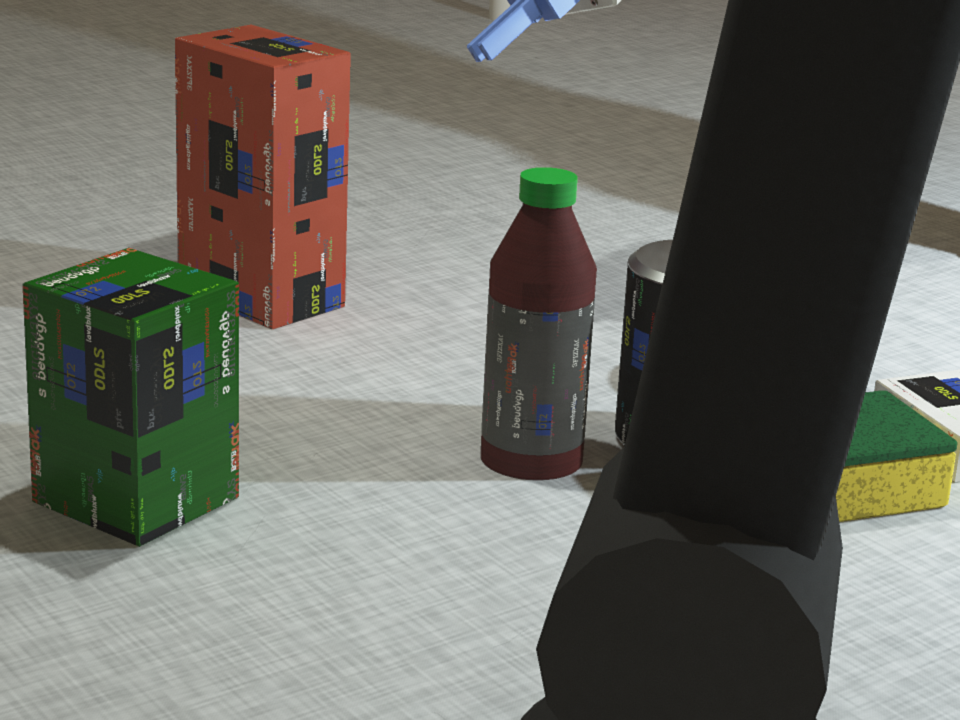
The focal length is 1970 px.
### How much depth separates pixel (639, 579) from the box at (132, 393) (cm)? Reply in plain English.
The box at (132, 393) sits deeper in the scene than pixel (639, 579), by 26.2cm.

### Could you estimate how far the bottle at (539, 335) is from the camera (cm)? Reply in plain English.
The depth of the bottle at (539, 335) is 103.0cm.

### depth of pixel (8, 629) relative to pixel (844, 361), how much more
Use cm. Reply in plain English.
With pixel (844, 361) set to zero depth, pixel (8, 629) sits at 23.0cm.

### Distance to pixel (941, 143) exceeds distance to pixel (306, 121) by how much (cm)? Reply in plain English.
Compared with pixel (306, 121), pixel (941, 143) is farther from the lens by 51.6cm.

